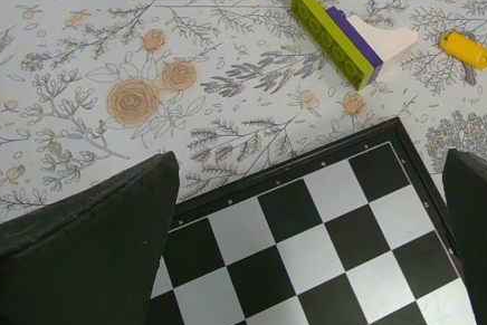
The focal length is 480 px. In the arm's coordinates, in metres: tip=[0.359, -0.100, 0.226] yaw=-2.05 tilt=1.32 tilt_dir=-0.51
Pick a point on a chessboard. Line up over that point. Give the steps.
Chessboard: pixel (307, 278)
Going straight down, the gripper lands at: (283, 254)
Gap right in the image ~ 0.016 m
Gap up in the image ~ -0.015 m
Image right, in the arm's axes = (cos(yaw), sin(yaw)) = (cos(-2.05), sin(-2.05)) = (-0.461, -0.887)
Image up, in the arm's axes = (-sin(yaw), cos(yaw)) = (0.887, -0.461)
Move = gap right * image right + gap up * image up = 0.016 * (-0.461, -0.887) + (-0.015) * (0.887, -0.461) = (-0.021, -0.007) m
Target = tip + move = (0.359, -0.100) + (-0.021, -0.007) = (0.338, -0.107) m
Length of the move = sqrt((-0.021)**2 + (-0.007)**2) = 0.022 m
Lined up before the move (within 0.02 m)? 0.022 >= 0.02, so no
